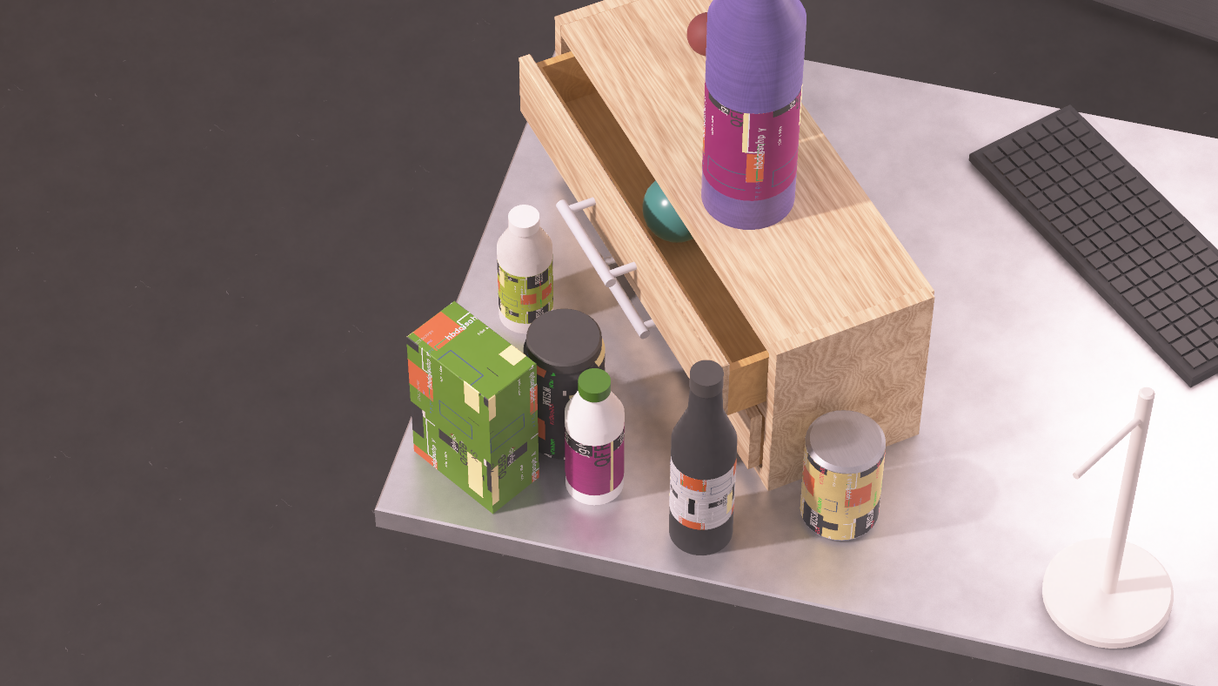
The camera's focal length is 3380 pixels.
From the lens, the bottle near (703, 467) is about 10 ft away.
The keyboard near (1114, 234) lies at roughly 11 ft from the camera.
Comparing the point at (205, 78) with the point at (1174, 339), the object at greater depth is the point at (205, 78).
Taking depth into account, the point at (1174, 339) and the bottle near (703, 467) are 2 ft apart.
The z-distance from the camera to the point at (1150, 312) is 11 ft.
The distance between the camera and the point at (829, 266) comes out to 10 ft.
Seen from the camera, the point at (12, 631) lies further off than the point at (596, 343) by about 4 ft.
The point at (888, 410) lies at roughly 10 ft from the camera.
